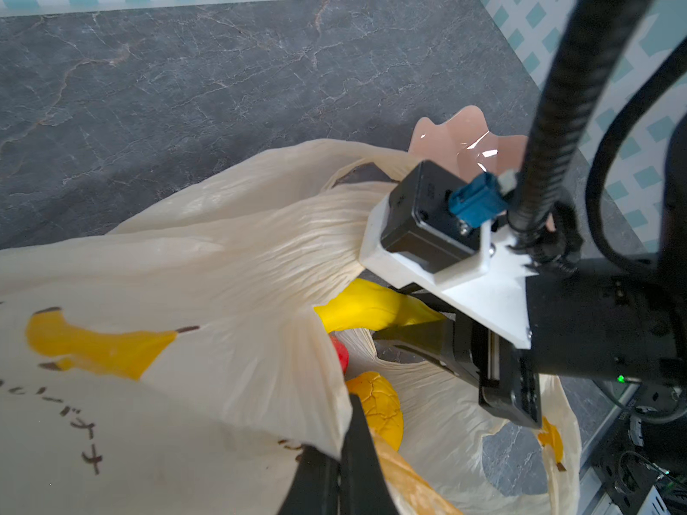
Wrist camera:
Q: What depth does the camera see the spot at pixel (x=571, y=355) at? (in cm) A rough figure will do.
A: About 14 centimeters.
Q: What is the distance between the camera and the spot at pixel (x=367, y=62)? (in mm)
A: About 448 millimeters.
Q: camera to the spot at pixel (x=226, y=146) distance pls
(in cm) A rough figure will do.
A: About 33 centimeters.
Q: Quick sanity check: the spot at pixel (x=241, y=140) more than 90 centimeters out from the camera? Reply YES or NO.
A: NO.
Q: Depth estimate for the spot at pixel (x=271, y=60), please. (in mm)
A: About 389 millimeters.
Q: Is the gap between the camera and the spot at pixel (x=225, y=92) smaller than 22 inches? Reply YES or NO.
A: YES.
